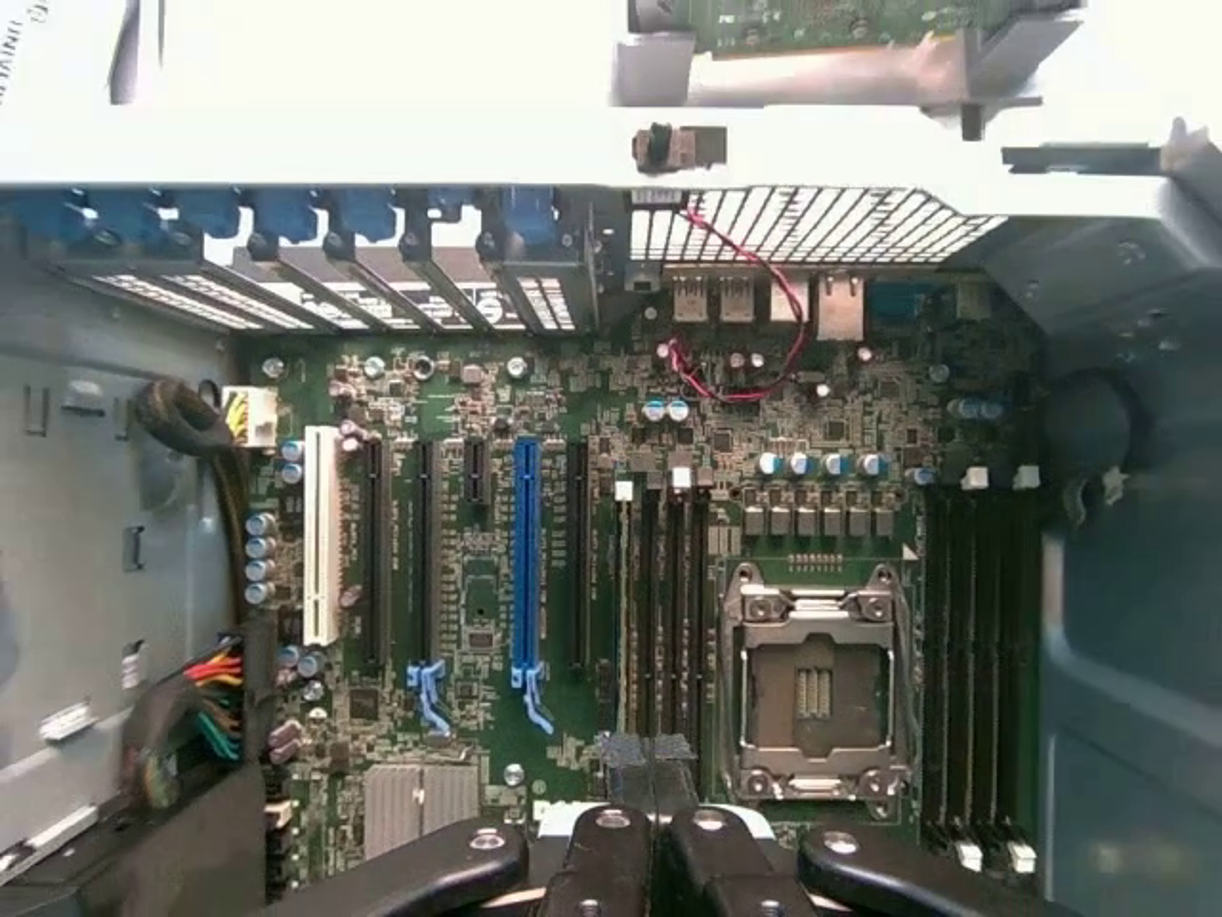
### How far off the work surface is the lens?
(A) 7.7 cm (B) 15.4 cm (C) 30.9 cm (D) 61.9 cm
C

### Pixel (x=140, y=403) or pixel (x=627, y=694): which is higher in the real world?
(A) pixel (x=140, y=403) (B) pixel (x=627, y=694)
A

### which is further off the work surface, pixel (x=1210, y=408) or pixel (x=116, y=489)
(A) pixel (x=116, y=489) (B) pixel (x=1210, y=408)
B

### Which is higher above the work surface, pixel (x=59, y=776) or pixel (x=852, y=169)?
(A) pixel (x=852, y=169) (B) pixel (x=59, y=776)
A

